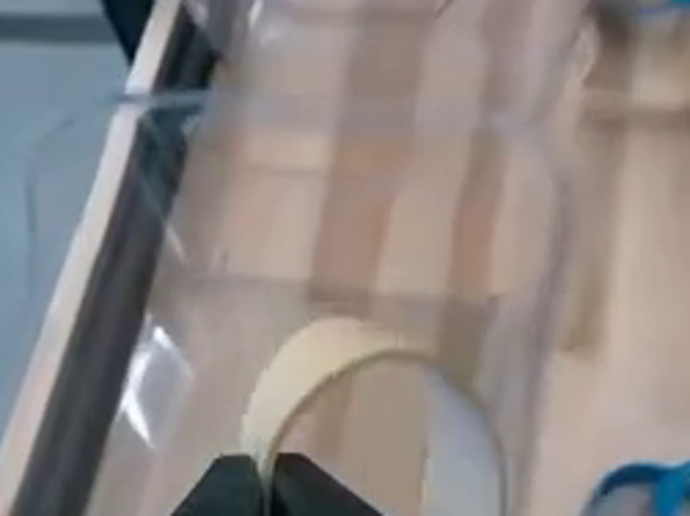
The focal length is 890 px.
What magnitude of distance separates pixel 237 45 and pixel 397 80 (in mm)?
81

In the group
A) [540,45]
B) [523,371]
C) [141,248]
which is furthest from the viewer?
[540,45]

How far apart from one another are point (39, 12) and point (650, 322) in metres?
1.621

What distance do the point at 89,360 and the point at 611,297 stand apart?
204 mm

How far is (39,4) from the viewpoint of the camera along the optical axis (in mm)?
1730

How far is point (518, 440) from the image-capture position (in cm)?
33.4

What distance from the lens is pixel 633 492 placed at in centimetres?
32.0

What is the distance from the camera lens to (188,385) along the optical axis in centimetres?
35.4

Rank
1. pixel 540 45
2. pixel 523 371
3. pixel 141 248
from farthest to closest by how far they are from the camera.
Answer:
pixel 540 45 → pixel 141 248 → pixel 523 371

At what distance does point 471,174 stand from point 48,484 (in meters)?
0.215

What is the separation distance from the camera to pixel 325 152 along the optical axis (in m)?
0.405

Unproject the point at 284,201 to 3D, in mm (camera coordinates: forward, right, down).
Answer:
(394, -28, -24)

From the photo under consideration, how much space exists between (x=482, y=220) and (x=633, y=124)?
0.238 feet

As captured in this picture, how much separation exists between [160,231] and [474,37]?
0.164 m

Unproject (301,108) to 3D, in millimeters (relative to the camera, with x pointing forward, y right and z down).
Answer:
(417, -22, -68)

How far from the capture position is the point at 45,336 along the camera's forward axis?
358 millimetres

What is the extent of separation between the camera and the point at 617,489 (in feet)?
1.054

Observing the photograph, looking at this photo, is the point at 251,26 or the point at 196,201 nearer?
the point at 196,201

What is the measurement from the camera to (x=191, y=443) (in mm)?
343

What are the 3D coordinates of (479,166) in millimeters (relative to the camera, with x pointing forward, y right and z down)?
(393, 54, -37)

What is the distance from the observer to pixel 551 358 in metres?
0.348

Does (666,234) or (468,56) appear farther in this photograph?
(468,56)
